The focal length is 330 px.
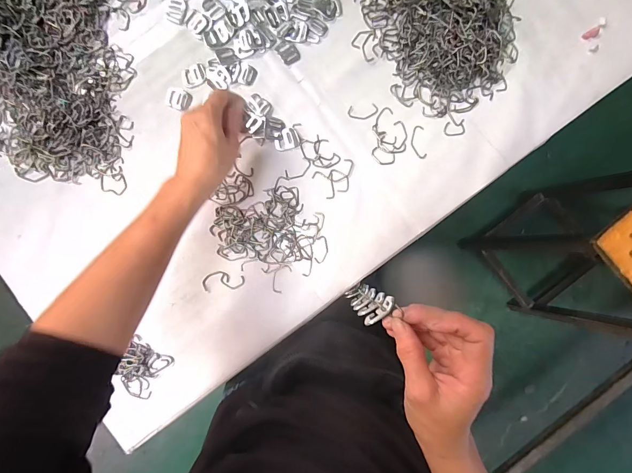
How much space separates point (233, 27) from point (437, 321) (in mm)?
456

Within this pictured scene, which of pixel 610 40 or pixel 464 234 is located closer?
pixel 610 40

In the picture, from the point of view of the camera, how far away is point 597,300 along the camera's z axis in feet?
4.276

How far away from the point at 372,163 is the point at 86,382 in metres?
0.383

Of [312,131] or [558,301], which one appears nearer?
[312,131]

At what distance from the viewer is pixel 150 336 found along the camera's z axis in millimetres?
449

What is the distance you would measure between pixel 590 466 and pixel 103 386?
1653mm

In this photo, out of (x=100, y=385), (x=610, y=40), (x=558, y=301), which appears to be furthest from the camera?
(x=558, y=301)

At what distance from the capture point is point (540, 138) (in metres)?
0.443

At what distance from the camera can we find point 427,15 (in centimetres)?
43.2

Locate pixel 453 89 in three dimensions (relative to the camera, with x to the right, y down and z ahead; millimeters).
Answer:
(188, -200, 448)

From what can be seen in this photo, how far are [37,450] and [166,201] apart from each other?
0.667 feet

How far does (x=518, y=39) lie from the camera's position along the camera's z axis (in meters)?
0.444

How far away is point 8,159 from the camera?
457 millimetres

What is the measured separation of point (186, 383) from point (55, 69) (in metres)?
0.458

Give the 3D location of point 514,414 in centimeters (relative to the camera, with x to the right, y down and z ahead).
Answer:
(70.8, 63.5, 118.8)

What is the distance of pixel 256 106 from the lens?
45.1 centimetres

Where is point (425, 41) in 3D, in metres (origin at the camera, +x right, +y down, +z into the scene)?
(0.145, -0.260, 0.437)

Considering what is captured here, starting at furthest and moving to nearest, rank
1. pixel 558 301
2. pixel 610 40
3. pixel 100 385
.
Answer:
pixel 558 301
pixel 610 40
pixel 100 385

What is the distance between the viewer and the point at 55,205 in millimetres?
453

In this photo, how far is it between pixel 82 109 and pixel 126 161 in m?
0.087

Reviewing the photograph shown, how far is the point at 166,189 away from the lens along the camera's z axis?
0.332 m

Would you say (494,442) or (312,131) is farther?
(494,442)
